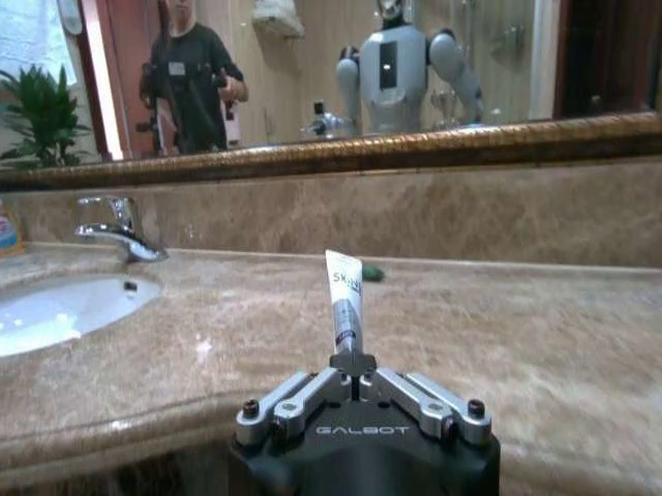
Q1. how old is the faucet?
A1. Can't tell the faucet's age from a photo.

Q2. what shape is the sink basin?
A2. The visible part of the basin looks rounded, like an oval.

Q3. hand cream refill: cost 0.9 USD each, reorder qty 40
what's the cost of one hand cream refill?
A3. It's 0.9 USD each.

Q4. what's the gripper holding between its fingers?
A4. A slim white and grey tube is between the gripper's fingers.

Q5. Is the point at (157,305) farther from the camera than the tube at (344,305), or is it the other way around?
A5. The point at (157,305)

